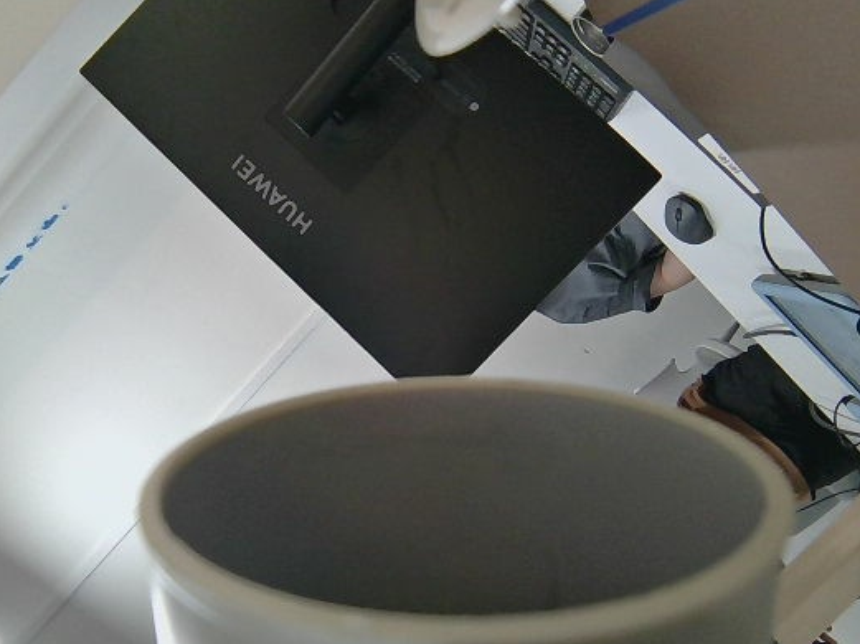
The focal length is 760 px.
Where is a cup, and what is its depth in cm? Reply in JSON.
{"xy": [458, 570], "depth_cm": 14.2}
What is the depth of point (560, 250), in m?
0.731
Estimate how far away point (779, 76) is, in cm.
51.0
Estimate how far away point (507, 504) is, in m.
0.139
